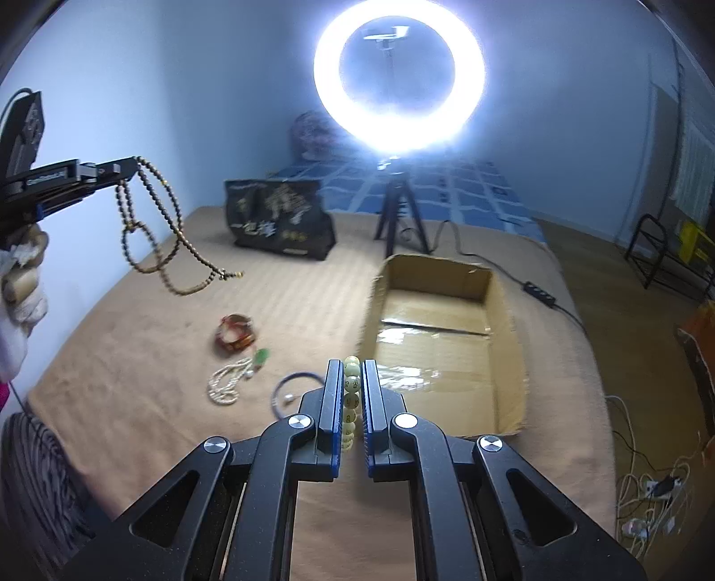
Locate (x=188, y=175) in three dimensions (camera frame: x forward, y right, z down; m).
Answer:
(0.647, -0.479, -0.357)

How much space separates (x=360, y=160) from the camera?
3.643ft

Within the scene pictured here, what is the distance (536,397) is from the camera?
27.2cm

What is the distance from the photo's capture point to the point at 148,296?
0.444m

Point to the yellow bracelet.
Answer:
[351, 393]

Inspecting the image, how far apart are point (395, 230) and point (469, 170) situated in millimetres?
923

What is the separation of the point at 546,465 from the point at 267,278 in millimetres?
504

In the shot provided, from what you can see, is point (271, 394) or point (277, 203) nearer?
point (271, 394)

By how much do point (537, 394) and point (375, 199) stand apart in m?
0.668

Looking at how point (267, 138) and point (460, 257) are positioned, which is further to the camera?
point (267, 138)

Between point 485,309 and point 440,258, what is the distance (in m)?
0.103

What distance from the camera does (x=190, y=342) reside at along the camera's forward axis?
1.182ft

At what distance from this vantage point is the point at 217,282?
46.7 centimetres

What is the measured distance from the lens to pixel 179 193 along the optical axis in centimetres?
63.6

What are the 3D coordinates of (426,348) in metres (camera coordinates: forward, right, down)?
(0.339, 0.096, 0.066)

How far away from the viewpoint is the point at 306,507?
204 millimetres

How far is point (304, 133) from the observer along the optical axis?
1070 mm

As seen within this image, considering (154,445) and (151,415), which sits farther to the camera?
(151,415)
